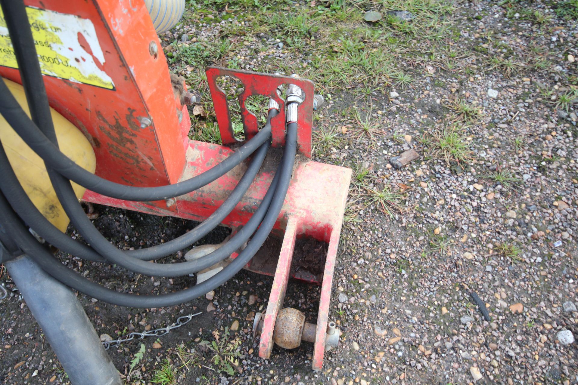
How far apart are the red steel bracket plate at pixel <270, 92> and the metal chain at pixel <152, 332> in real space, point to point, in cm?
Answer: 57.0
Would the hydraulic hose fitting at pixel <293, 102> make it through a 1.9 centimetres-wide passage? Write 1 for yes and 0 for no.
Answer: 0
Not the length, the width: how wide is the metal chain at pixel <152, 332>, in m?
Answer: 0.014
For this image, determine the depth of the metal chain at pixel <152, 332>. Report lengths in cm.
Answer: 116.6
